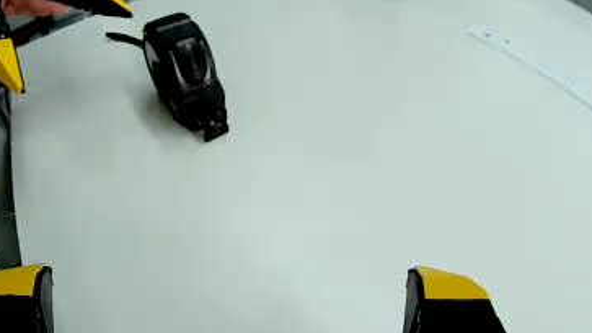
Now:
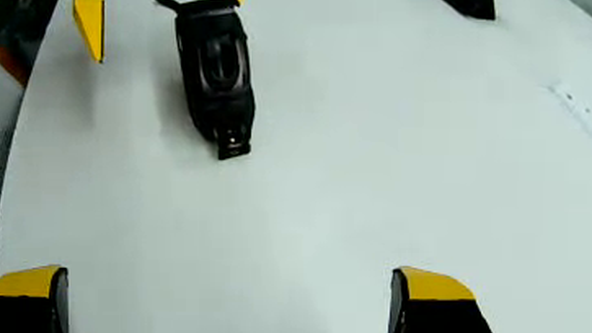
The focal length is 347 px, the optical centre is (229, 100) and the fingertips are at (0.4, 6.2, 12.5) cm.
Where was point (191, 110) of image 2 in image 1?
[170, 108]
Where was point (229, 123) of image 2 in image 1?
[206, 111]
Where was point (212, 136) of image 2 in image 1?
[195, 124]
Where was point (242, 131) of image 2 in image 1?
[219, 115]
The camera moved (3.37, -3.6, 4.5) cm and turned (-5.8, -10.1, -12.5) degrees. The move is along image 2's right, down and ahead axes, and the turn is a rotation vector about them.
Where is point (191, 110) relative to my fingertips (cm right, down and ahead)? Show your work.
Same point in image 1: (170, 108)
Lens distortion: small
With the camera's turn undone = (170, 108) rotated by (5.8, 10.1, 12.5) degrees = (235, 67)
Parallax in x = 235 - 191 = 44 px
Pixels from centre = 235 - 229 = 6 px
Depth = (focal length × move right - pixels from centre × move ahead) / parallax = (347 × 3.37 - 6 × 4.5) / 44 = (1169.39 - 27) / 44 = 1142.39 / 44 = 26.0 cm
Right of the camera = (x - centre x) × depth / focal length = (191 - 229) × 26.0 / 347 = -2.8 cm
Down from the camera = (y - centre y) × depth / focal length = (110 - 100) × 26.0 / 347 = 0.7 cm
From the fingertips = (right, down, depth) - fingertips = (-2.8, 0.7, 26.0) - (0.4, 6.2, 12.5) = (-3.2, -5.5, 13.5) cm
If I closed now, would that point be between the fingertips? no
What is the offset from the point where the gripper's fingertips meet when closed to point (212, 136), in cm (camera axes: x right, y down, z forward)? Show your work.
Same point in image 1: (195, 124)
Lens distortion: small
With the camera's turn undone = (195, 124) rotated by (5.8, 10.1, 12.5) degrees = (255, 88)
Parallax in y = 88 - 136 = -48 px
Pixels from centre = 88 - 100 = -12 px
Depth = (focal length × move down - pixels from centre × move ahead) / parallax = (347 × (-3.6) - (-12) × 4.5) / (-48) = (-1249.2 - (-54)) / (-48) = -1195.2 / (-48) = 24.9 cm
Right of the camera = (x - centre x) × depth / focal length = (212 - 229) × 24.9 / 347 = -1.2 cm
Down from the camera = (y - centre y) × depth / focal length = (136 - 100) × 24.9 / 347 = 2.6 cm
From the fingertips = (right, down, depth) - fingertips = (-1.2, 2.6, 24.9) - (0.4, 6.2, 12.5) = (-1.6, -3.6, 12.4) cm
If I closed now, would that point be between the fingertips? no
